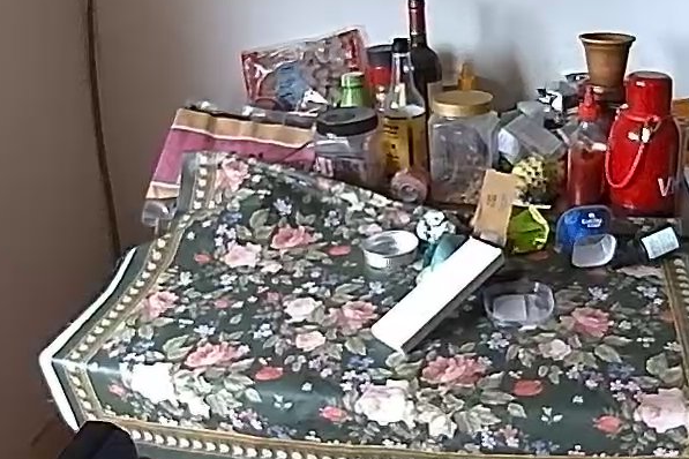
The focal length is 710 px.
Q1. If a level laser beam moves downward across the image from its top, which of the red thermos or the blue cup does it cross first?
A1. the red thermos

Q2. In a right-to-left scan of the image, is the blue cup met before or after the midpoint?
A2. before

Q3. Suppose the image is mirrored so that its left and right trade places. Is the red thermos then on the right or left side?
A3. left

Q4. Were the blue cup exchanged with an item placed at the very middle of the picture, in which direction, right or left, would the blue cup be carried?
A4. left

